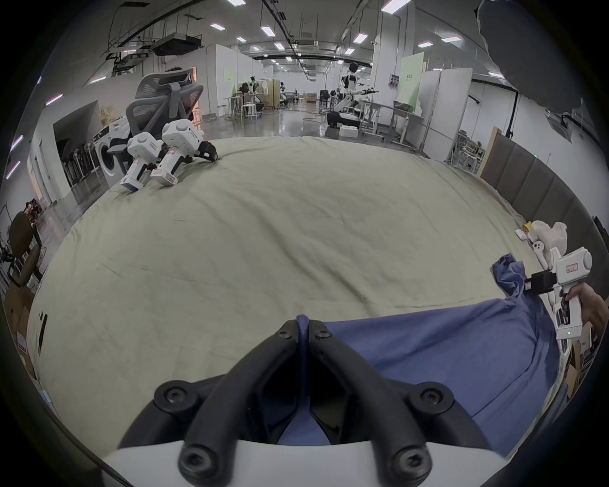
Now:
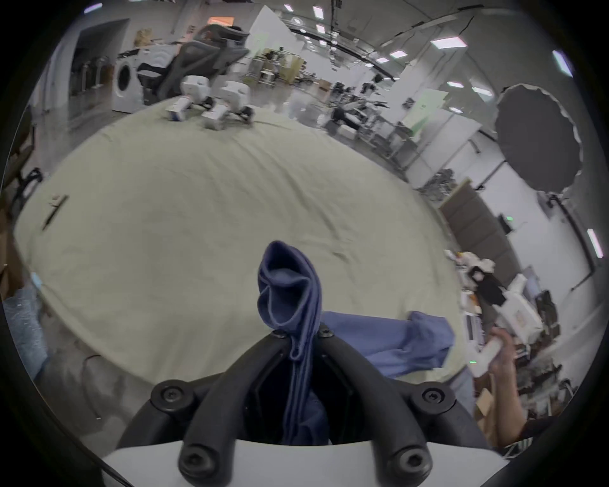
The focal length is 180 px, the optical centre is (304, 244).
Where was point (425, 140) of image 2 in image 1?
[428, 109]
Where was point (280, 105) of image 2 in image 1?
[277, 131]
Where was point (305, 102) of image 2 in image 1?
[300, 120]
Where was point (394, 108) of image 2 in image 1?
[382, 90]
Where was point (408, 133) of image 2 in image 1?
[408, 109]
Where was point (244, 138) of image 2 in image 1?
[202, 184]
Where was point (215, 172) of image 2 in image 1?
[149, 262]
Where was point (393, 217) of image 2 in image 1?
[448, 217]
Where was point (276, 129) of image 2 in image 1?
[249, 156]
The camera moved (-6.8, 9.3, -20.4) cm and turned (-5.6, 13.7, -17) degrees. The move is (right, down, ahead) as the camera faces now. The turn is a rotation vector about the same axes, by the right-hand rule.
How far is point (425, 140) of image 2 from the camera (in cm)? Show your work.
Match in image 1: (428, 109)
Lens distortion: too large to triangulate
Depth by eye ≈ 264.7 cm
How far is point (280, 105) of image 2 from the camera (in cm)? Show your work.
Match in image 1: (277, 131)
Lens distortion: too large to triangulate
Depth by eye ≈ 271.1 cm
